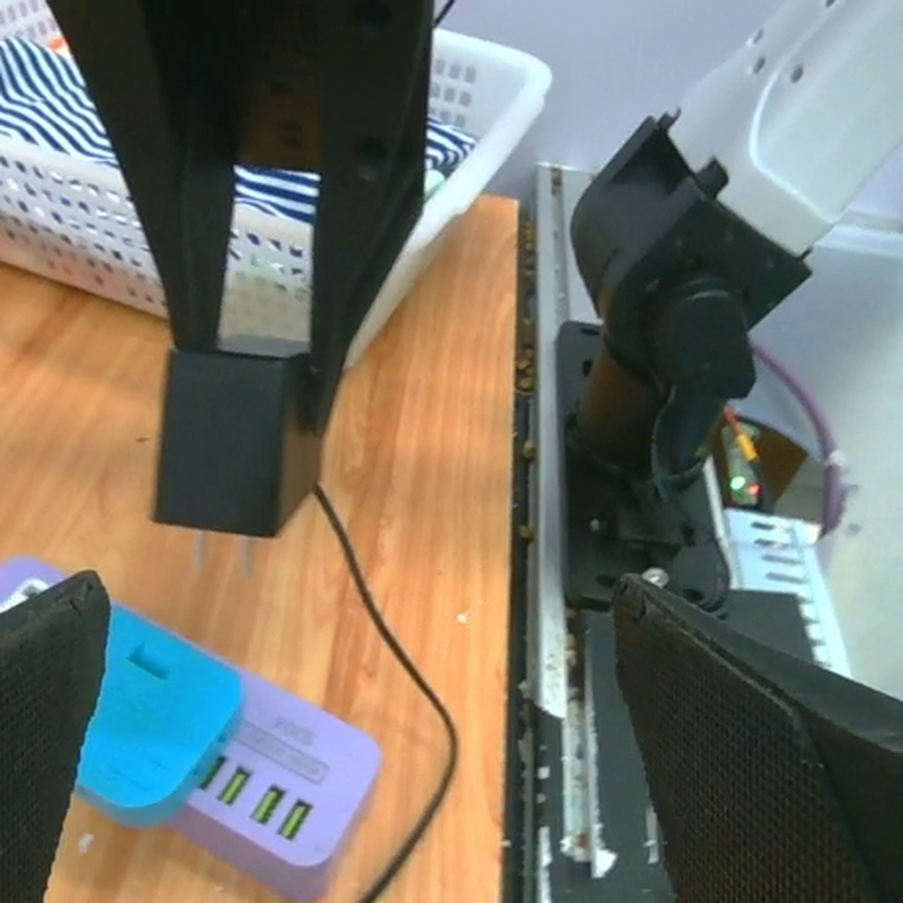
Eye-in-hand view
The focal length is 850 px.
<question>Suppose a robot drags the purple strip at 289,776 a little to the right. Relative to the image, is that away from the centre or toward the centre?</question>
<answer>Toward the centre</answer>
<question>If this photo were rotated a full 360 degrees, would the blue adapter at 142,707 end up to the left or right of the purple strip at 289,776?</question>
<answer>Left</answer>
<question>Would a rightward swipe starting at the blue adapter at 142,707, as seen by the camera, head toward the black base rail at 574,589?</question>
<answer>Yes</answer>
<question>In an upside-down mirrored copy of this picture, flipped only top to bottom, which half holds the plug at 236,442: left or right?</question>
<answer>Left</answer>
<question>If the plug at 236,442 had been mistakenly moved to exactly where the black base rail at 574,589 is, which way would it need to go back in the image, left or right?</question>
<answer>Left</answer>
